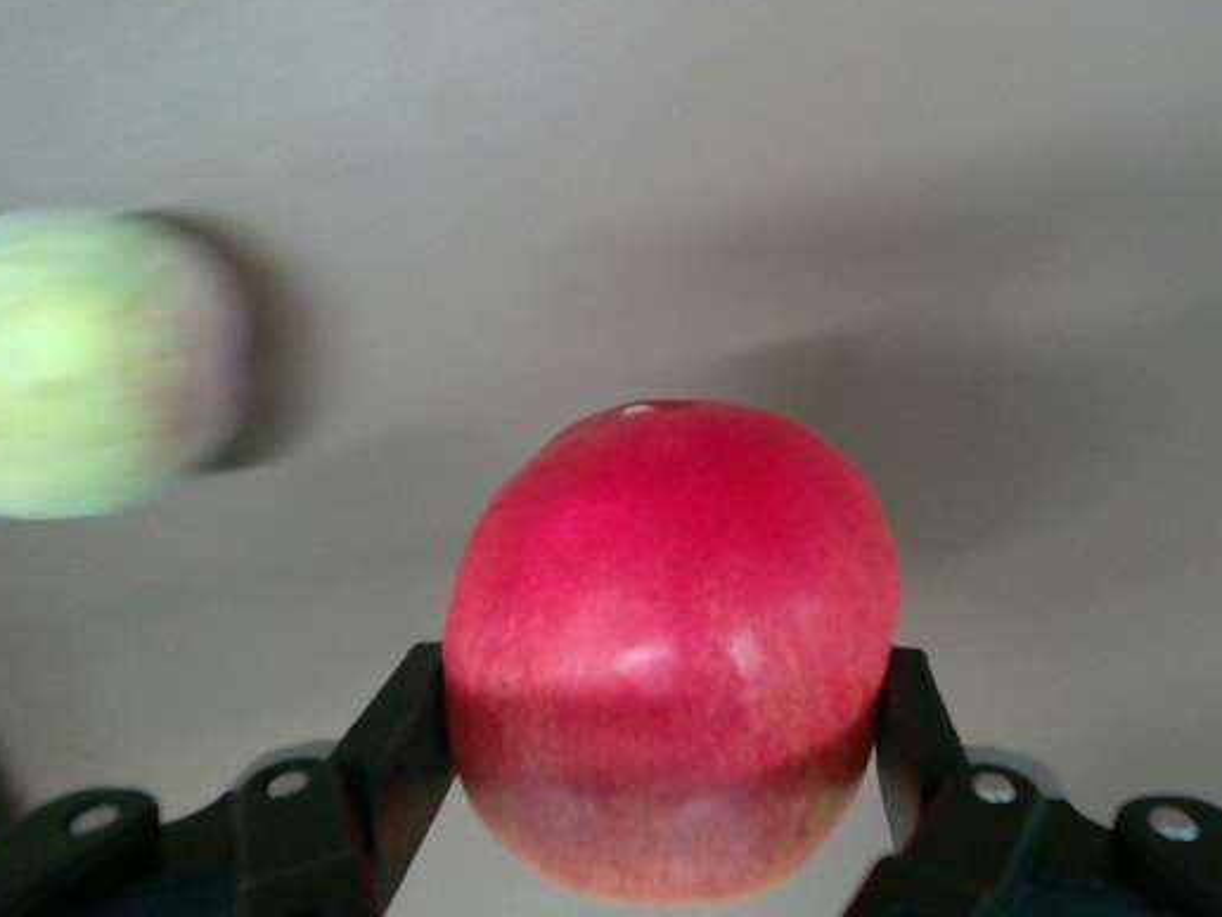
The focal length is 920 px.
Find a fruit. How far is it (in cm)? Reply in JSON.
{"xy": [673, 614], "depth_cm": 12.5}
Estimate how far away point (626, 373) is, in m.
0.279
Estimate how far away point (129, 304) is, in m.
0.213
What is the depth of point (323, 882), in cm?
8.9
